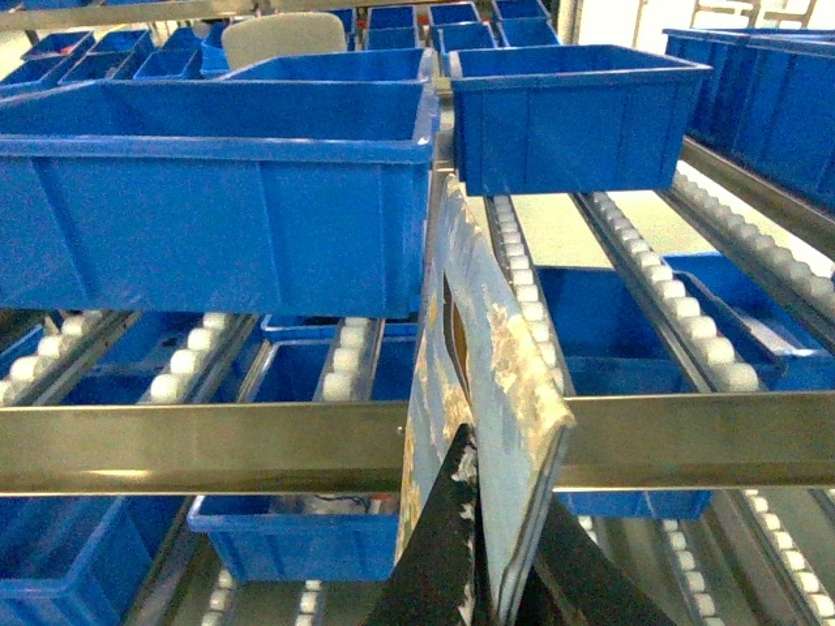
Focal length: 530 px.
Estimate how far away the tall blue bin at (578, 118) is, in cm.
76.2
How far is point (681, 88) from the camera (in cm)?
72.5
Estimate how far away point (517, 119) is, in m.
0.74
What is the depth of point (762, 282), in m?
0.62
